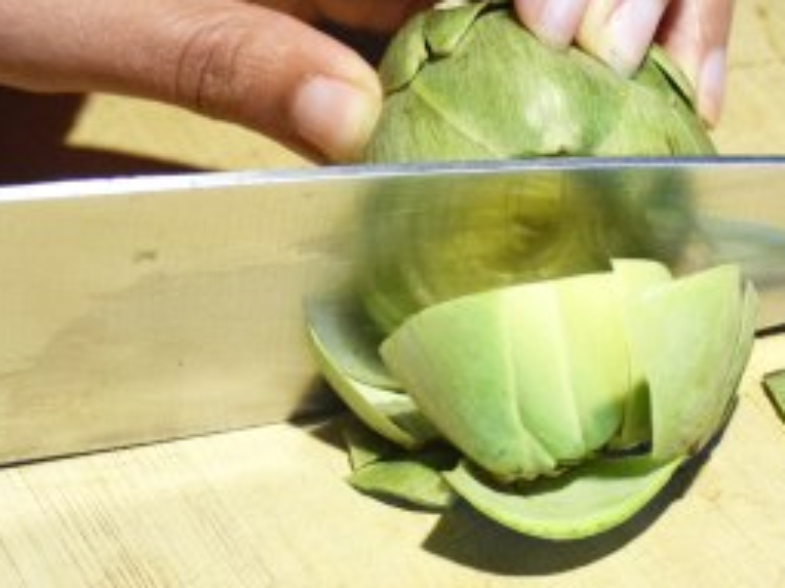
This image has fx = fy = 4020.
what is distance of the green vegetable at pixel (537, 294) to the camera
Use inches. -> Estimated at 21.6 inches.
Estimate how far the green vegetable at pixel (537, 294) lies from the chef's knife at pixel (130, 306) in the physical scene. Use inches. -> Around 2.3 inches, point to point.
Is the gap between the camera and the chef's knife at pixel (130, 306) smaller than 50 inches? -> Yes.
